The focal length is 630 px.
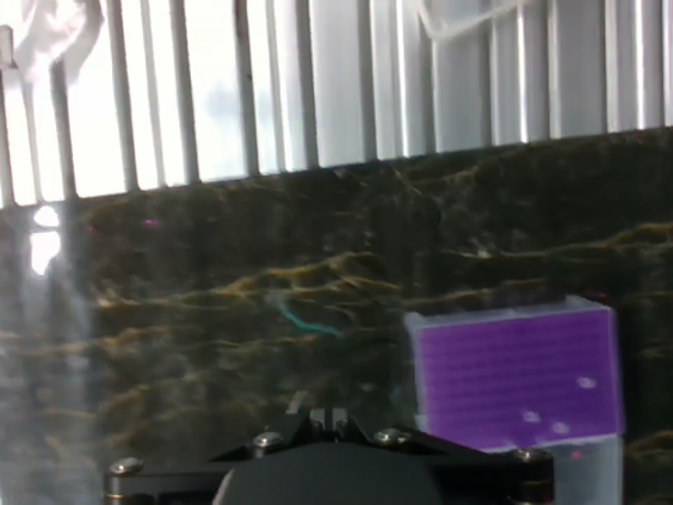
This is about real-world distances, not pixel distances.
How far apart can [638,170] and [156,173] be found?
0.323 meters

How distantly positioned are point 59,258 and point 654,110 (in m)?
0.409

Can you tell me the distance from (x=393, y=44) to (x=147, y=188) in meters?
0.188

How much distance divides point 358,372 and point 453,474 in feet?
1.048

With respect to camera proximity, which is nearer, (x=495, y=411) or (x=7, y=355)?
(x=495, y=411)

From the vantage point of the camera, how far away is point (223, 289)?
427mm

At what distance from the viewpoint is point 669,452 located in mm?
450

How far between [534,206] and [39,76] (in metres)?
0.336

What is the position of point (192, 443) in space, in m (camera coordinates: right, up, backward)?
(-0.099, -0.131, -0.438)

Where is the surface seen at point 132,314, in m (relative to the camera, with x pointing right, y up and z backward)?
(-0.137, -0.042, -0.427)

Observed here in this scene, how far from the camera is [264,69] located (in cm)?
41.5

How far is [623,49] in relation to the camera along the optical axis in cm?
42.2

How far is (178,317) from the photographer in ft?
1.404

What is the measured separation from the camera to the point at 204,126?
41.7 centimetres

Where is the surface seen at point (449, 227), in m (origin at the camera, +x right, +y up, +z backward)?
(0.077, 0.017, -0.428)

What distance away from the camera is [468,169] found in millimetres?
425

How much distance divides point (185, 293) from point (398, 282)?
5.67 inches

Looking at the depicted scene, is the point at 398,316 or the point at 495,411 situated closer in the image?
the point at 495,411

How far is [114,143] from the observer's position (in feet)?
1.363

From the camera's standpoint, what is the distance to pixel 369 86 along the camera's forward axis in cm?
41.9
